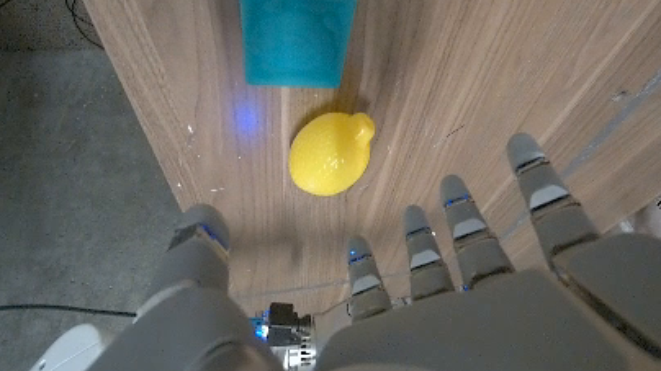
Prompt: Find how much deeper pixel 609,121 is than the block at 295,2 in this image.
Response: ~0.208 meters

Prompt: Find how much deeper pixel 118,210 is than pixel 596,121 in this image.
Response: ~0.627 meters

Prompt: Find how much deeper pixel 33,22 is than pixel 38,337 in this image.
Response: ~0.306 meters

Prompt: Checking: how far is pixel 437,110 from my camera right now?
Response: ~0.333 meters

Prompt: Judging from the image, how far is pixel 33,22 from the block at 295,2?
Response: ~1.339 meters

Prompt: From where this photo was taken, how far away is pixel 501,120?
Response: ~0.356 meters

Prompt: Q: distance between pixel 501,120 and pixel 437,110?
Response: ~0.076 meters

